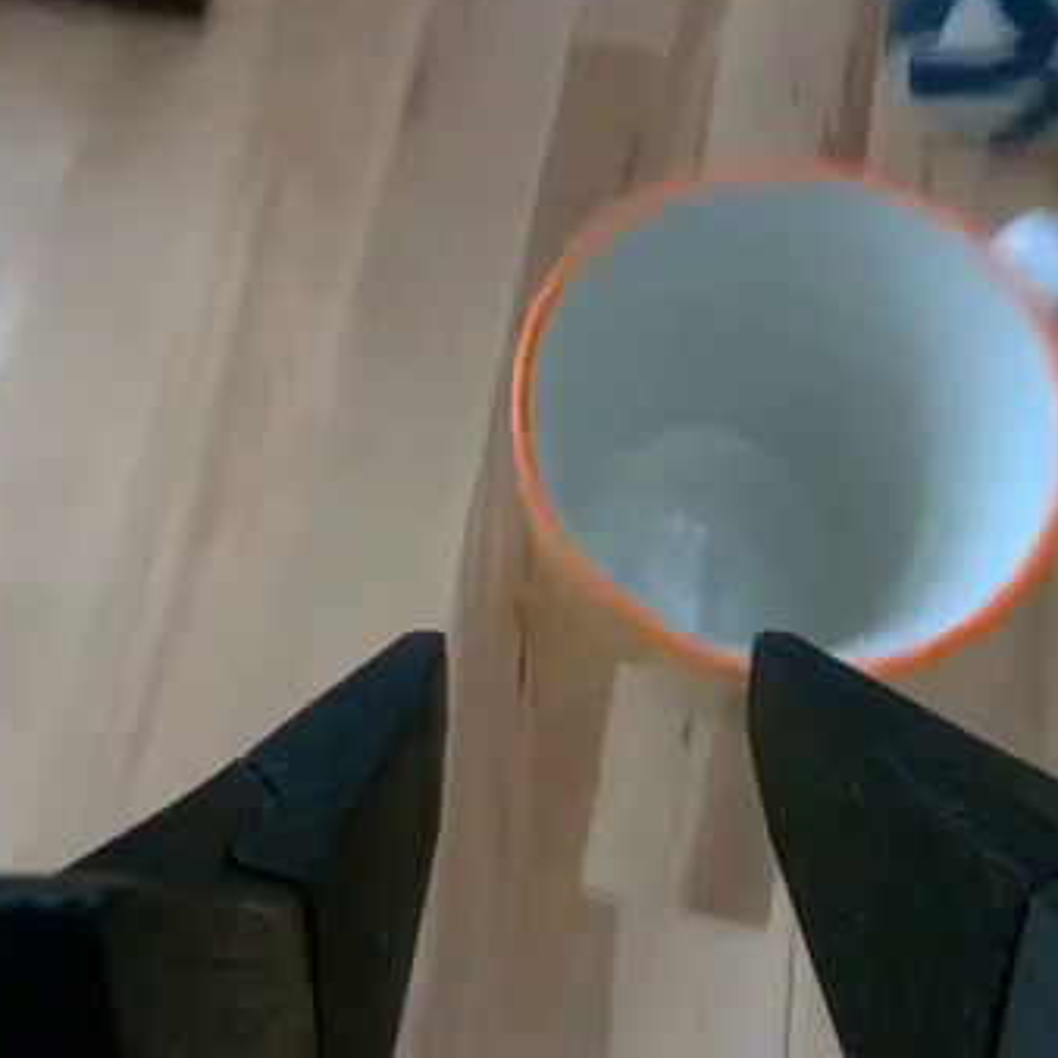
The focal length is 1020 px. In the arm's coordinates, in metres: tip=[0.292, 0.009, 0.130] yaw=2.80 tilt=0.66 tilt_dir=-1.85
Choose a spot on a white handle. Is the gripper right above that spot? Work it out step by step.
White handle: pixel (1037, 245)
Going straight down, the gripper lands at: (594, 764)
Error right in the image ~ 0.076 m
Error up in the image ~ 0.081 m
Image right, in the arm's axes = (cos(yaw), sin(yaw)) = (cos(2.80), sin(2.80)) = (-0.942, 0.335)
Image up, in the arm's axes = (-sin(yaw), cos(yaw)) = (-0.335, -0.942)
Move = error right * image right + error up * image up = 0.076 * (-0.942, 0.335) + 0.081 * (-0.335, -0.942) = (-0.099, -0.051) m
New position = tip + move = (0.292, 0.009) + (-0.099, -0.051) = (0.193, -0.042) m
Distance to move = sqrt((-0.099)**2 + (-0.051)**2) = 0.111 m
Lined up (within 0.02 m)? 0.111 >= 0.02, so no
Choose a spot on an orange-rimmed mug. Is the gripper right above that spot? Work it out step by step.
Orange-rimmed mug: pixel (796, 389)
Going straight down, the gripper lands at: (594, 764)
Error right in the image ~ 0.045 m
Error up in the image ~ 0.077 m
Image right, in the arm's axes = (cos(yaw), sin(yaw)) = (cos(2.80), sin(2.80)) = (-0.942, 0.335)
Image up, in the arm's axes = (-sin(yaw), cos(yaw)) = (-0.335, -0.942)
Move = error right * image right + error up * image up = 0.045 * (-0.942, 0.335) + 0.077 * (-0.335, -0.942) = (-0.068, -0.057) m
New position = tip + move = (0.292, 0.009) + (-0.068, -0.057) = (0.224, -0.048) m
Distance to move = sqrt((-0.068)**2 + (-0.057)**2) = 0.089 m
Lined up (within 0.02 m)? 0.089 >= 0.02, so no
